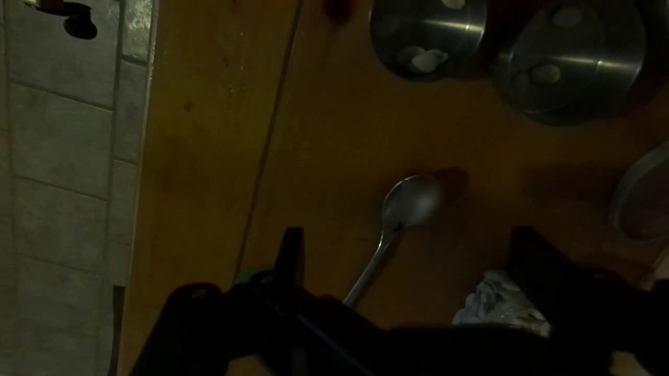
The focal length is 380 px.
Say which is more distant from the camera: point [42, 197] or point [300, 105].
Point [42, 197].
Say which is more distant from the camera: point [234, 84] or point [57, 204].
Point [57, 204].
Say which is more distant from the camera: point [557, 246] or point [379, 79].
Point [557, 246].
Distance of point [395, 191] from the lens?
It's roughly 26.6 cm from the lens.
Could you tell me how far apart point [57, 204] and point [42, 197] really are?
It's about 4.8 cm.
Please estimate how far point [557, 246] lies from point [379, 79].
It's about 18.6 cm.
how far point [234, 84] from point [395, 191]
~12.8 cm
